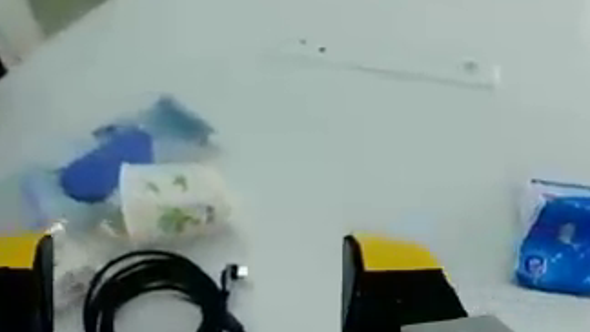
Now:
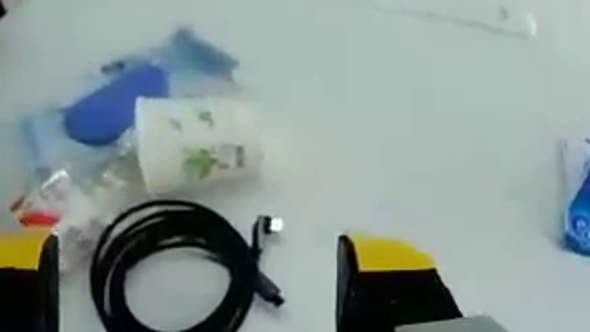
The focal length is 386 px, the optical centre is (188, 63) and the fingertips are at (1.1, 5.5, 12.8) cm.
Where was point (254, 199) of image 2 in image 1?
[222, 250]
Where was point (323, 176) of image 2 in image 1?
[285, 228]
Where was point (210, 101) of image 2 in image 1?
[185, 167]
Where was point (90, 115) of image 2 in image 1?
[82, 176]
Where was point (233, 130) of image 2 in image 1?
[204, 192]
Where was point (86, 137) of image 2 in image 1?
[79, 195]
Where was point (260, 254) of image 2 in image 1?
[228, 296]
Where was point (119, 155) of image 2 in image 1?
[107, 213]
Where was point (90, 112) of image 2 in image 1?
[82, 173]
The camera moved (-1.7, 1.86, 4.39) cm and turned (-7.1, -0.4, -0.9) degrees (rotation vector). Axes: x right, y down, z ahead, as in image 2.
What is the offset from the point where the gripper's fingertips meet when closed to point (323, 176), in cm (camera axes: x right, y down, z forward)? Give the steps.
Same point in image 1: (285, 228)
Lens distortion: large, but it mostly cancels out here
Without the rotation = (285, 228) rotated by (7.1, 0.4, 0.9) degrees = (281, 176)
Parallax in x = 281 - 323 = -42 px
Pixels from centre = 281 - 188 = 93 px
Depth = (focal length × move right - pixels from centre × move ahead) / parallax = (386 × (-1.7) - 93 × 4.39) / (-42) = (-656.2 - 408.27) / (-42) = -1064.47 / (-42) = 25.3 cm
Right of the camera ≈ 9.5 cm
Down from the camera ≈ 7.9 cm
Offset = (right, down, depth) - fingertips = (9.5, 7.9, 25.3) - (1.1, 5.5, 12.8) = (8.4, 2.4, 12.5) cm
Would closing now pinch that exact spot? no
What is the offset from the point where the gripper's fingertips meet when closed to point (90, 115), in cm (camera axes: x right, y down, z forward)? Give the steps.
Same point in image 1: (82, 176)
Lens distortion: small
Without the rotation = (82, 176) rotated by (7.1, 0.4, 0.9) degrees = (86, 124)
Parallax in y = 124 - 115 = 9 px, too small to triangulate
Estimated depth ≈ 35.0 cm
Right of the camera ≈ -9.2 cm
Down from the camera ≈ 4.9 cm
Offset = (right, down, depth) - fingertips = (-9.2, 4.9, 35.0) - (1.1, 5.5, 12.8) = (-10.3, -0.6, 22.2) cm
Would closing now pinch that exact spot? no
